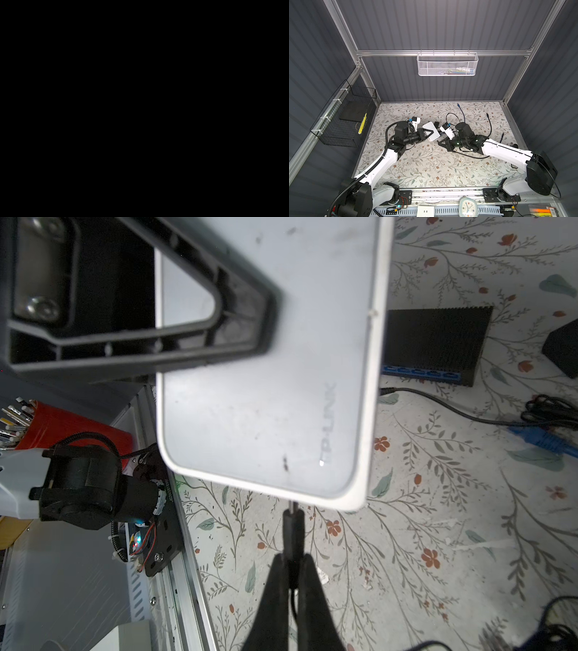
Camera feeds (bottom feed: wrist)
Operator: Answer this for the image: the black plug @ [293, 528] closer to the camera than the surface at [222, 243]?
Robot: no
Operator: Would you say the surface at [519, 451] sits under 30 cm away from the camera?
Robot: yes
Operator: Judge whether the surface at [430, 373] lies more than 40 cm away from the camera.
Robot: no
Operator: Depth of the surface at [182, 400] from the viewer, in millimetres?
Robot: about 80 mm
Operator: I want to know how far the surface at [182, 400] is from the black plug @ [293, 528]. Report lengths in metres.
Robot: about 0.060 m
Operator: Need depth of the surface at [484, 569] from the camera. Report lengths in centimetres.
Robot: about 18.5 cm
